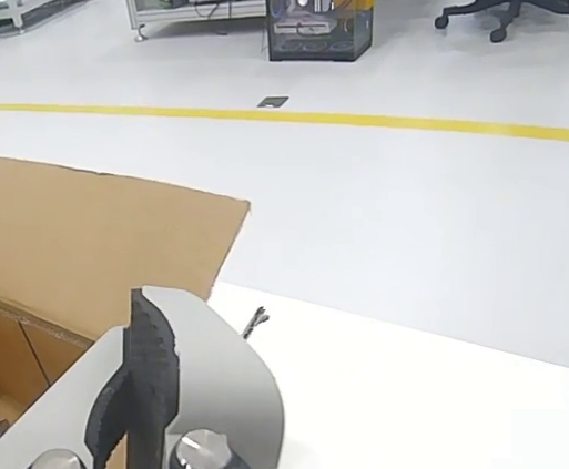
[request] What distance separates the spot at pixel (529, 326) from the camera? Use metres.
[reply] Close to 1.41 meters.
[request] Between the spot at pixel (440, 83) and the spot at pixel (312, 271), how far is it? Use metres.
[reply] It's about 1.33 meters.
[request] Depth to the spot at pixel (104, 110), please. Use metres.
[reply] The spot at pixel (104, 110) sits about 2.81 meters away.
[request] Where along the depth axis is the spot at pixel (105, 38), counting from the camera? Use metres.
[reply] 3.87 meters.
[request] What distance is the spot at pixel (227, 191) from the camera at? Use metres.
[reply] 2.03 meters from the camera.
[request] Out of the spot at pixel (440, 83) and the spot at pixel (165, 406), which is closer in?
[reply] The spot at pixel (165, 406) is closer.
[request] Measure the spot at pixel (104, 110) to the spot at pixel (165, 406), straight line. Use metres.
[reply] Around 2.95 meters, point to point.
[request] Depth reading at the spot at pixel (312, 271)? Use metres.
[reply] About 1.62 meters.
